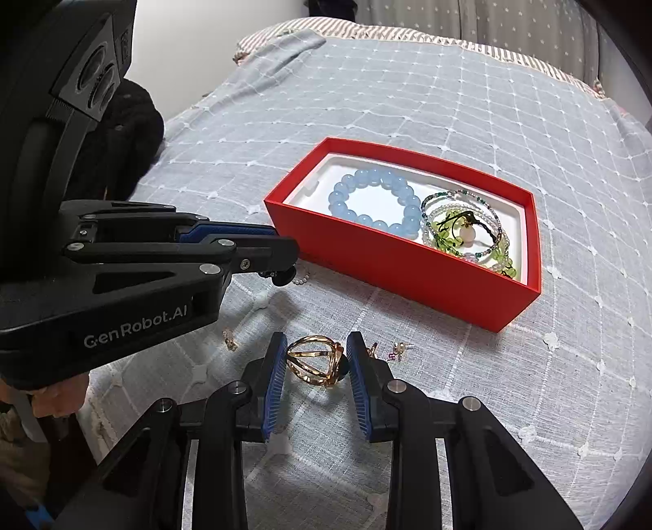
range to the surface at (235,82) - 62.8 cm
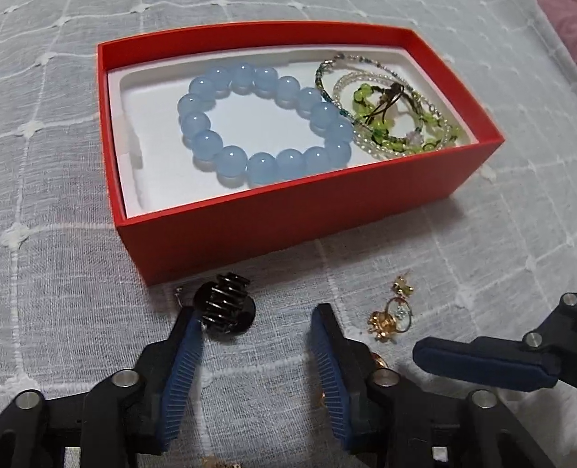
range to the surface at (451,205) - 18.7 cm
